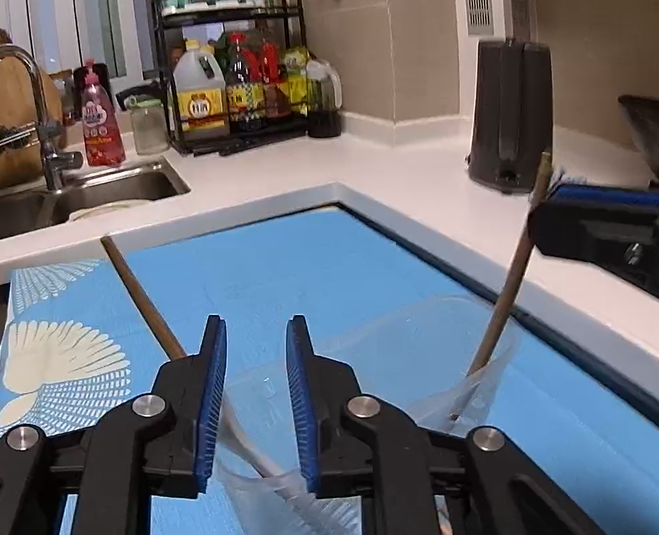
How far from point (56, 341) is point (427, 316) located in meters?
0.400

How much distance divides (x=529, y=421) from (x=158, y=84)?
44.99 inches

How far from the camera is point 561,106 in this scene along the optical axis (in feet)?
2.703

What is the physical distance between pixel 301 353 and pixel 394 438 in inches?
1.51

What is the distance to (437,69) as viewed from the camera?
850mm

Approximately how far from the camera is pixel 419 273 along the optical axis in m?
0.524

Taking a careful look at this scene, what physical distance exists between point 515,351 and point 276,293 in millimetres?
278

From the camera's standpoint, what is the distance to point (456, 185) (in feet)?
2.192

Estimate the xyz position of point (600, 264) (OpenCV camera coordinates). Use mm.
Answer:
(78, 1, 100)

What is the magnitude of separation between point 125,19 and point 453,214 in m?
1.033

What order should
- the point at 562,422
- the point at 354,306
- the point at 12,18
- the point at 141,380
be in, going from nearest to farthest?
the point at 562,422
the point at 141,380
the point at 354,306
the point at 12,18

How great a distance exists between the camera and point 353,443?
77mm

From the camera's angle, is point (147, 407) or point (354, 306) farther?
point (354, 306)

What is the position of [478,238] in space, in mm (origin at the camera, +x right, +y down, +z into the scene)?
(186, -32, 490)

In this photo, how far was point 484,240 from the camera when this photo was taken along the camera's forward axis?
0.486 metres

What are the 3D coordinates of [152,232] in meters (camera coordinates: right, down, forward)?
(-0.260, -0.050, 0.569)

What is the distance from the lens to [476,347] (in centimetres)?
20.3

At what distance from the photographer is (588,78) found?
0.729 m

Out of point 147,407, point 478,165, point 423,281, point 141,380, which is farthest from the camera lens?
point 478,165

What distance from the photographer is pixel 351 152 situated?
864 mm

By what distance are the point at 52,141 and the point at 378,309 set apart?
33.13 inches

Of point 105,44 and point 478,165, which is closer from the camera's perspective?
point 478,165

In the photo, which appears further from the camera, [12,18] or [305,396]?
[12,18]
